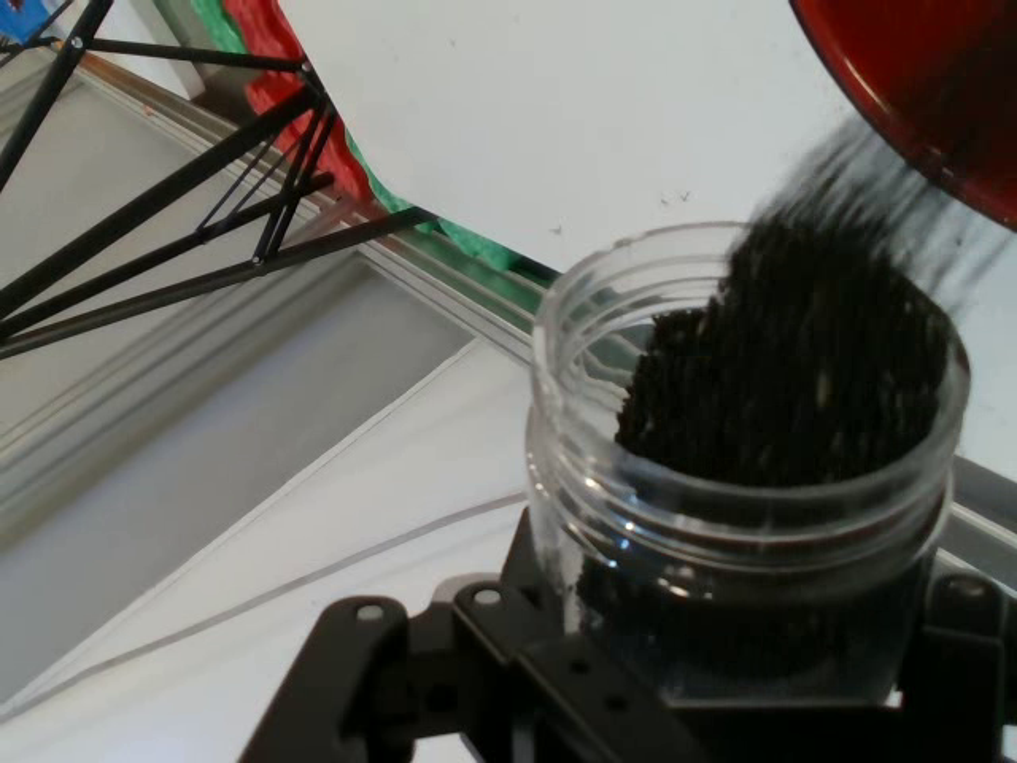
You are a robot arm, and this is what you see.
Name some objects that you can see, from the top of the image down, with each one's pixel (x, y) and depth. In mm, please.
- red plastic sheet: [264, 29], 1000 mm
- black metal truss frame: [277, 196], 893 mm

